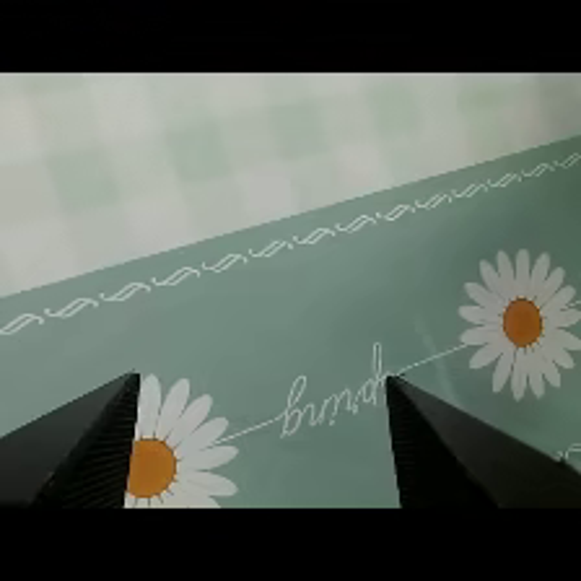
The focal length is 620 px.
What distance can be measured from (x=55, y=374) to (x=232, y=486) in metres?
0.135

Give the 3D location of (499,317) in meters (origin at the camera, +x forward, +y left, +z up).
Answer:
(0.489, -0.179, -0.013)

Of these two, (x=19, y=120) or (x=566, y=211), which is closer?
(x=19, y=120)

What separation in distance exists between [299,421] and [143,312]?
0.130 m

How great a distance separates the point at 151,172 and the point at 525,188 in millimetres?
297

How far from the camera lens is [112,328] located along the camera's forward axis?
39.1cm

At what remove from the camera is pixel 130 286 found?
1.297 ft

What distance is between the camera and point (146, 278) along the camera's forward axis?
399mm

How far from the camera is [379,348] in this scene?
0.451 meters

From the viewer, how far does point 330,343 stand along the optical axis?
439mm

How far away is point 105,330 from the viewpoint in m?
0.390

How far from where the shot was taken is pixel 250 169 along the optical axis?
0.422 meters

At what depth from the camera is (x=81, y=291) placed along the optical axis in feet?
1.265

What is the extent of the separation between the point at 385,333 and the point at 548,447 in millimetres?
175

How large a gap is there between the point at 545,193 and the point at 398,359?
19.1 centimetres

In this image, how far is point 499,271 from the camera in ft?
1.606

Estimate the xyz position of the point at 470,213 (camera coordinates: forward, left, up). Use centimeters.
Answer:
(48.1, -15.4, 6.7)

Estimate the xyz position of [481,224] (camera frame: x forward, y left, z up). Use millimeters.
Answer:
(484, -163, 59)

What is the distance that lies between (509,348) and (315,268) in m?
0.178
